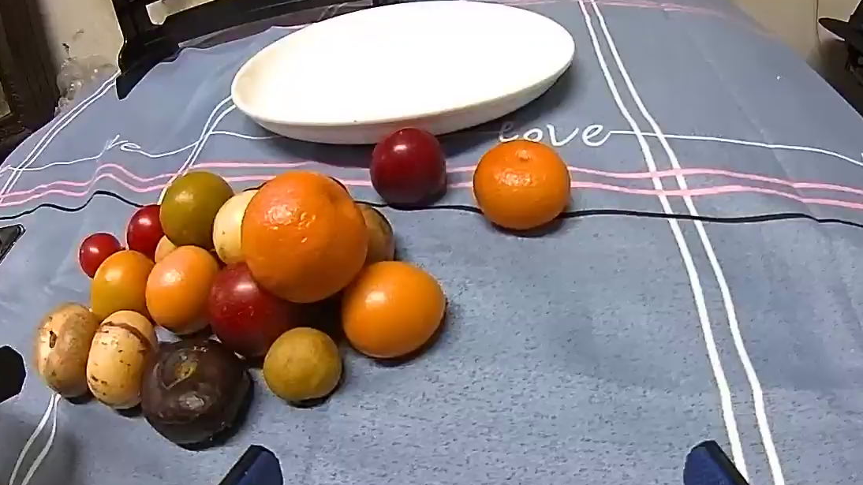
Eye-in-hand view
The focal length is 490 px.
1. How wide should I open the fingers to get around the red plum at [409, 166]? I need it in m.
0.038 meters
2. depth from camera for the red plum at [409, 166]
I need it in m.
0.226 meters
